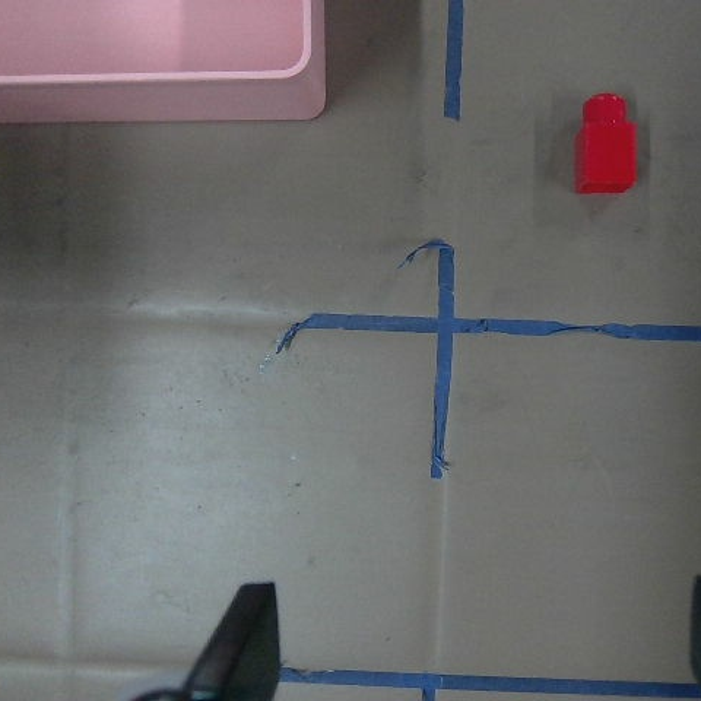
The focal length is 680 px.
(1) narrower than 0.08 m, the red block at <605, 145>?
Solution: Yes.
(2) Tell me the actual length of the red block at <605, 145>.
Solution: 0.060 m.
